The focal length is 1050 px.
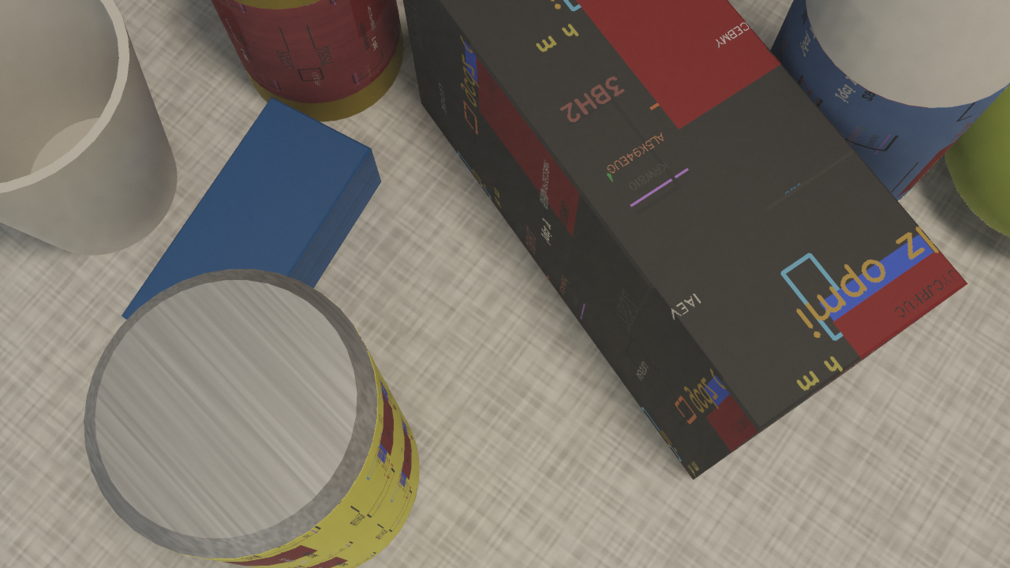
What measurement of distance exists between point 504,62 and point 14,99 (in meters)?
0.18

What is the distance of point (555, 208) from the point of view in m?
0.30

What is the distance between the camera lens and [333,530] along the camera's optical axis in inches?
9.83

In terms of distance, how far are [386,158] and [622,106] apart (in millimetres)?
127

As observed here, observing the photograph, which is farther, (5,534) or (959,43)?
(5,534)

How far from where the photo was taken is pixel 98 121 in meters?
0.30

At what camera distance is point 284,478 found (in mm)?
229

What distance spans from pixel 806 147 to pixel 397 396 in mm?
159

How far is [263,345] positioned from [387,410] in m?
0.04

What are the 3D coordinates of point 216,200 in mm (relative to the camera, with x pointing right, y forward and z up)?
(-95, 347, 27)

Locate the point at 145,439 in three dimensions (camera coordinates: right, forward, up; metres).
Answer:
(-0.079, 0.231, -0.034)

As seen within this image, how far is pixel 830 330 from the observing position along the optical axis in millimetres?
262

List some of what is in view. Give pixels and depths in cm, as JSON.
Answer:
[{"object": "block", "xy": [273, 204], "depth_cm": 34.7}]

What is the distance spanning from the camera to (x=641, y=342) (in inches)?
12.04

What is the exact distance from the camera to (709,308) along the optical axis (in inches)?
10.41

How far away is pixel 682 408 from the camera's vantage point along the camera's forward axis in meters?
0.31

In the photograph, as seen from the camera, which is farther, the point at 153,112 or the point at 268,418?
the point at 153,112

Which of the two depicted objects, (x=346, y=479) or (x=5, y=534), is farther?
(x=5, y=534)
